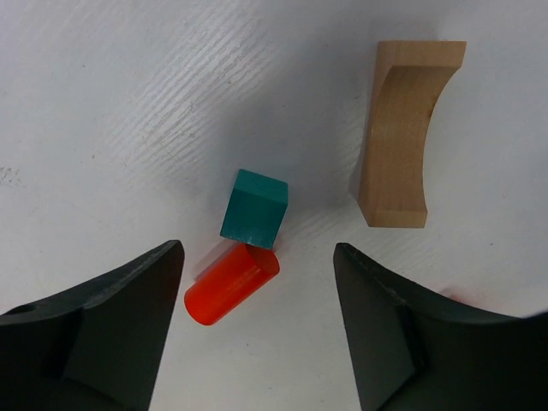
Give the pixel coordinates of the tan arch block.
411,132
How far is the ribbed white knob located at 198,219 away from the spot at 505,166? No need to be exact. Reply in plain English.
This image doesn't seem to have a ribbed white knob in it.
Compute the depth of the red cylinder in camera coordinates. No need to be exact. Reply in plain English.
Depth: 16 centimetres.
